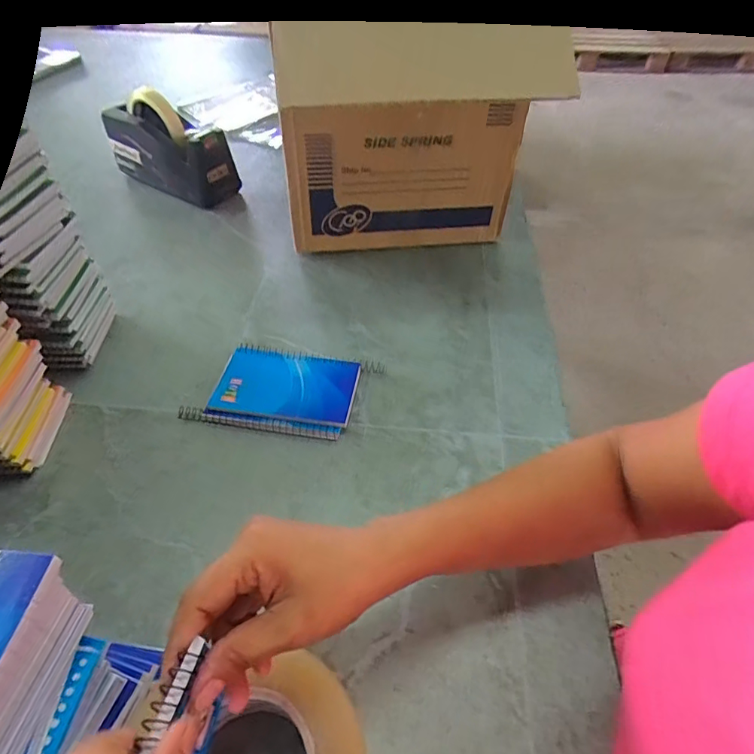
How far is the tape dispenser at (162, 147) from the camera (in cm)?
74.8
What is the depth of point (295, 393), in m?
0.48
